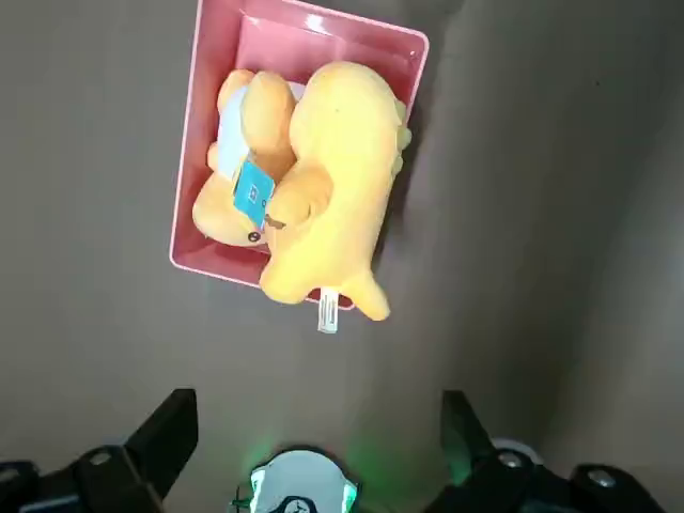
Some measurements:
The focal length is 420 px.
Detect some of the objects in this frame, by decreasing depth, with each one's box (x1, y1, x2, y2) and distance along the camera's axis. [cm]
- pink plastic bin: [170, 0, 429, 286]; 52.1 cm
- yellow plush toy: [192, 69, 295, 246]; 42.0 cm
- yellow plush toy: [260, 62, 410, 321]; 39.2 cm

